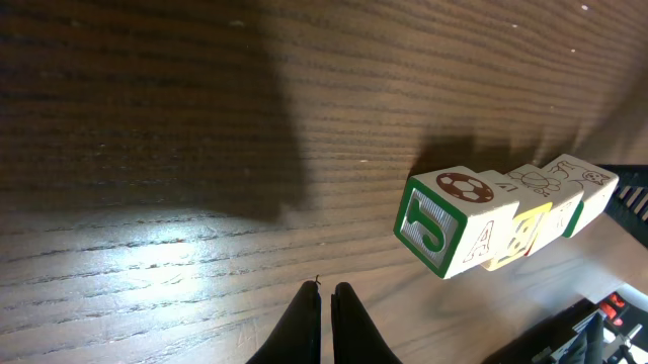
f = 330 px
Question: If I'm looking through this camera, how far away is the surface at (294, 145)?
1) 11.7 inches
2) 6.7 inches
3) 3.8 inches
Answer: 3)

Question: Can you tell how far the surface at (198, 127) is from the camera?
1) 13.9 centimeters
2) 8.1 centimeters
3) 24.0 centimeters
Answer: 2)

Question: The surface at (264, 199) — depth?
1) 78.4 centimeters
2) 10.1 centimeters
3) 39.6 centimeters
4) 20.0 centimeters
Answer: 2)

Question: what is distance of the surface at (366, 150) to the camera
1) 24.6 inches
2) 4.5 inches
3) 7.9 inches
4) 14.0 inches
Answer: 2)

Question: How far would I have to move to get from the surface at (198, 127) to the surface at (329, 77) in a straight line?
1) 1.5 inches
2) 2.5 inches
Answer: 1)

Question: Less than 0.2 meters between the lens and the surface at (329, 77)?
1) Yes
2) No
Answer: 1)

